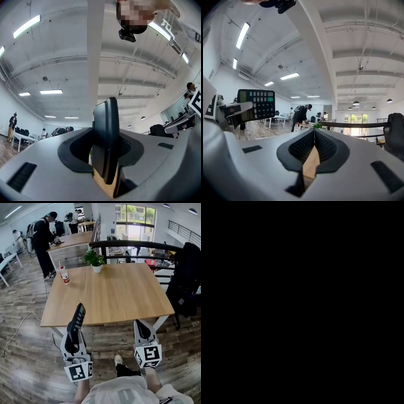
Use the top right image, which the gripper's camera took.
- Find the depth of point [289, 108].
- about 25.3 ft
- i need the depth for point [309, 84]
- about 16.6 ft
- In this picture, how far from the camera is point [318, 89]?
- about 18.7 ft
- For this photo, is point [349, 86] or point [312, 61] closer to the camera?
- point [312, 61]
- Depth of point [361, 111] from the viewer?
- about 16.1 ft
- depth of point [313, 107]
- about 22.1 ft
